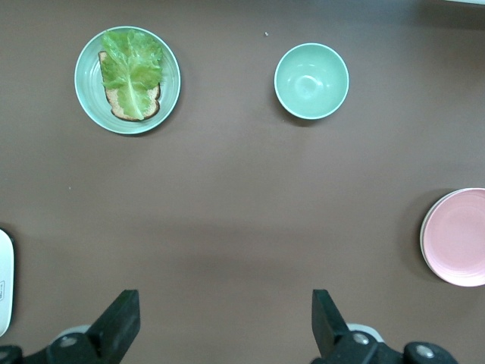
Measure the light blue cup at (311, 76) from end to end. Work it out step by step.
True size ~ 13.6 cm
Opposite edges: (311, 43), (311, 119)
Apparent size = 119 - 43 = 76 px
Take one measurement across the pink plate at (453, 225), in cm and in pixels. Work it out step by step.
True size ~ 18.0 cm
Opposite edges: (453, 192), (453, 283)
Apparent size = 283 - 192 = 91 px
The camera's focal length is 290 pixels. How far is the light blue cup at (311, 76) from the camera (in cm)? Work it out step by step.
Distance = focal length * true size / apparent size = 290 * 13.6 / 76 = 51.9 cm
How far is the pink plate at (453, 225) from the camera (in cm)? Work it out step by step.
Distance = focal length * true size / apparent size = 290 * 18.0 / 91 = 57.4 cm
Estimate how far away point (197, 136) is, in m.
0.579
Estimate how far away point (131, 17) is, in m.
0.564
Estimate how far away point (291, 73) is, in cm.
55.2
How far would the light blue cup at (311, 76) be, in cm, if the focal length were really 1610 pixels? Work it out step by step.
Distance = focal length * true size / apparent size = 1610 * 13.6 / 76 = 288.1 cm
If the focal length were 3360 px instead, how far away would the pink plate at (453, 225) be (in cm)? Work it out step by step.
Distance = focal length * true size / apparent size = 3360 * 18.0 / 91 = 664.6 cm
